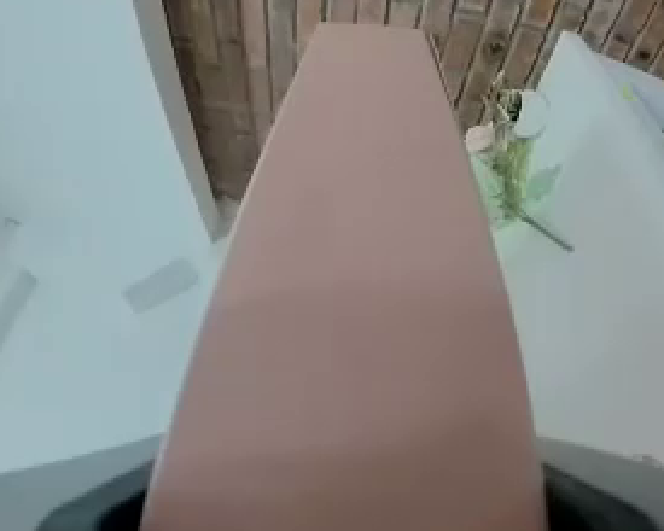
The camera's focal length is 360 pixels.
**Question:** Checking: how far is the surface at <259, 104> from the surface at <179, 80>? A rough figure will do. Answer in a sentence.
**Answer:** The estimated distance from the surface at <179, 80> to the surface at <259, 104> is 193 mm.

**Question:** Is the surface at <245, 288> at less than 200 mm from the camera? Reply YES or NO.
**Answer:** YES

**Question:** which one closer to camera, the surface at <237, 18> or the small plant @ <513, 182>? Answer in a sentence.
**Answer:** Between the small plant @ <513, 182> and the surface at <237, 18>, the nearer to the camera turns out to be the small plant @ <513, 182>.

